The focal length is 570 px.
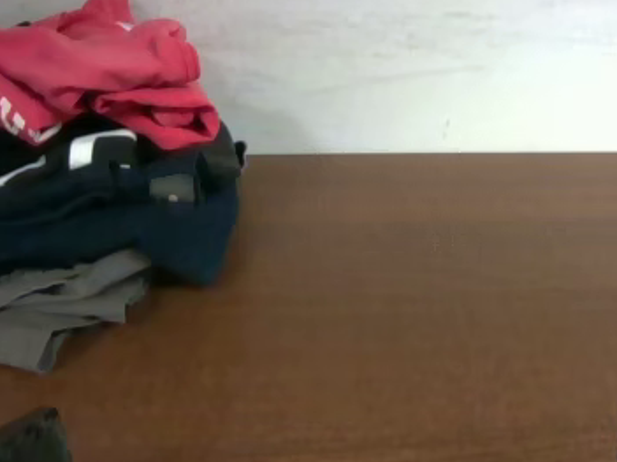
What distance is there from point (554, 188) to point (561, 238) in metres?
0.095

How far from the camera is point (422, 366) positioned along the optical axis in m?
0.342

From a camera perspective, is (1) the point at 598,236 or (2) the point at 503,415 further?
(1) the point at 598,236

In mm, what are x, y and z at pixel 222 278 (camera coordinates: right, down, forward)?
(-62, 35, 426)

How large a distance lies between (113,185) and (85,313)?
0.084 m

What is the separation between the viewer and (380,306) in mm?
391

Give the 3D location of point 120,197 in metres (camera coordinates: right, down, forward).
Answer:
(-0.123, -0.022, 0.387)

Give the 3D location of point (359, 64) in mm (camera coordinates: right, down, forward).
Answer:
(53, -169, 577)

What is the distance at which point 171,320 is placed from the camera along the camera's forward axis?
0.386 meters

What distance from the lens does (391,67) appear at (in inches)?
22.71

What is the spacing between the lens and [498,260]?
437 mm

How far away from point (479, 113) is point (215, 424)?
43.7cm

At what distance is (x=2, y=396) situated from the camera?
33.4cm

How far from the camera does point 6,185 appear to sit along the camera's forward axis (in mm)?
390

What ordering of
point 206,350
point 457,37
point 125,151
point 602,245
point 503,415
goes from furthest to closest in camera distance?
point 457,37 → point 602,245 → point 125,151 → point 206,350 → point 503,415

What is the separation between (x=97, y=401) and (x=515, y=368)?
0.801 feet

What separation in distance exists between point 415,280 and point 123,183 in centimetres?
21.3

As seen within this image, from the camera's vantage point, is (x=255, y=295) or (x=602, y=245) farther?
(x=602, y=245)

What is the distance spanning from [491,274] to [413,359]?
11.3cm

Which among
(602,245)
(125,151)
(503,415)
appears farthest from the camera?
(602,245)

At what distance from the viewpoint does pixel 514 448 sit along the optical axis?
0.288 m

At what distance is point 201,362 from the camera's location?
0.352 metres

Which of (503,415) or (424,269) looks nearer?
(503,415)
